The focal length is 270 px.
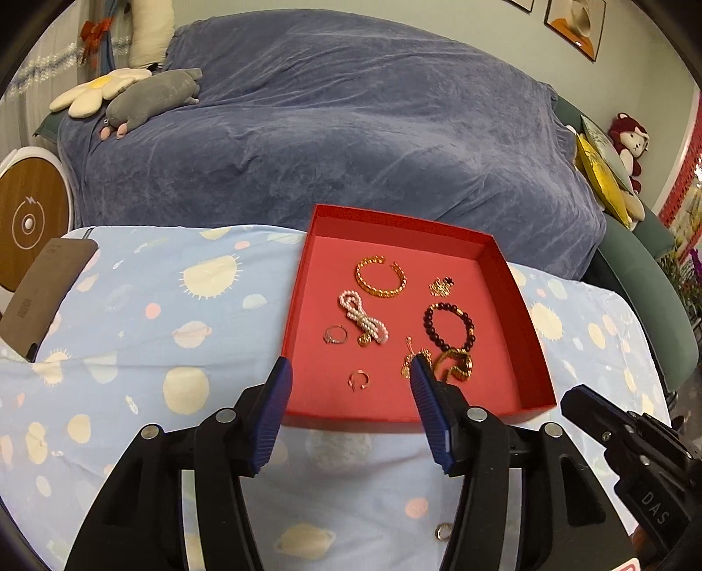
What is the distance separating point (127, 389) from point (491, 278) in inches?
16.87

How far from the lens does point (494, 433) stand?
6.5 centimetres

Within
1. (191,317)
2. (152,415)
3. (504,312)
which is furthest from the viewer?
(504,312)

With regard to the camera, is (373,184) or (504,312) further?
(373,184)

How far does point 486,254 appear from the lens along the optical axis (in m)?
0.339

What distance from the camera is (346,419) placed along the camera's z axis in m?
0.164

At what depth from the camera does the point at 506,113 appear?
2.920ft

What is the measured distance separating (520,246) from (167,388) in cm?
98.3

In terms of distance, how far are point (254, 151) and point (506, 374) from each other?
73.6cm

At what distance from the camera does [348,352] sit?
0.811 ft

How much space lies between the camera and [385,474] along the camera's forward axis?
178 mm

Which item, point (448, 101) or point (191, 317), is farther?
point (448, 101)

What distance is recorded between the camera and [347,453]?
0.609 ft

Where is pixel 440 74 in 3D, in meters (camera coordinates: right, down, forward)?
(0.369, -0.926, 0.813)

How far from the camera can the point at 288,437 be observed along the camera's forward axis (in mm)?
186

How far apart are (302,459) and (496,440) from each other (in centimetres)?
16.1

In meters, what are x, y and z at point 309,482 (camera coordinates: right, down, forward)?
(-0.032, 0.139, 0.166)

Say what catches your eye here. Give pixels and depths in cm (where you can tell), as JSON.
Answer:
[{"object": "pale blue planet-print cloth", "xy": [131, 316], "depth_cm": 21.8}, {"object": "small open gold ear cuff", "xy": [358, 379], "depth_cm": 23.1}, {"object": "stiff open gold cuff bracelet", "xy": [380, 278]}, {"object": "thin ring", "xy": [335, 335]}, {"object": "dark bead bracelet", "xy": [450, 325]}, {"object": "red tray", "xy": [533, 338], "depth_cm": 22.9}]
